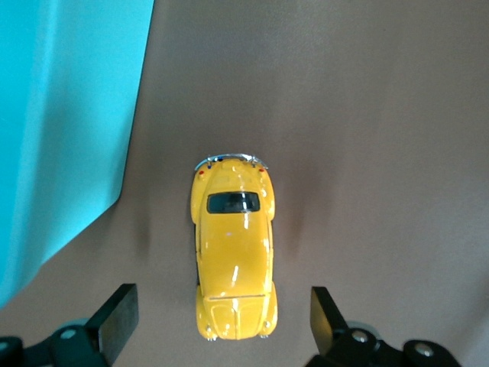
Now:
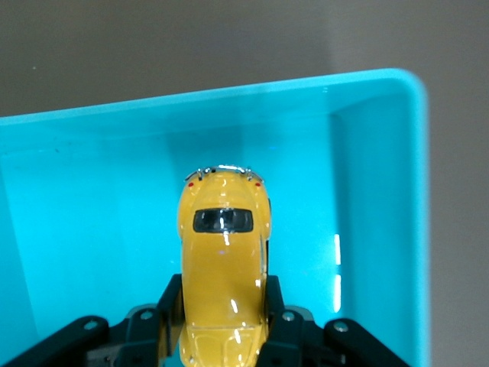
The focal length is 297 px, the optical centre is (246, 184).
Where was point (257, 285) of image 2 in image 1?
moved
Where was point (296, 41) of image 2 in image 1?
out of view
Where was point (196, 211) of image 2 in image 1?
moved
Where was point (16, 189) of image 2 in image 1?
out of view
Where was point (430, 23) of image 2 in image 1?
out of view
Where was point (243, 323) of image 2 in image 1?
moved
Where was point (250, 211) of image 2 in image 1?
moved
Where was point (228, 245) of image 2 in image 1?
moved
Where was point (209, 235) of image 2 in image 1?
moved
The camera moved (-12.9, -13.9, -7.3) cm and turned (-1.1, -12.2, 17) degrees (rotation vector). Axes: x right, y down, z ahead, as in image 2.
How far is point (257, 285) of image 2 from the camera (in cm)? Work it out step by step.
Match in image 1: it moved, so can't triangulate
Depth by eye ≈ 13.6 cm
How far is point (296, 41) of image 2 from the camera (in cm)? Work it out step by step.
Match in image 1: out of view, so can't triangulate
Depth by eye ≈ 22.5 cm
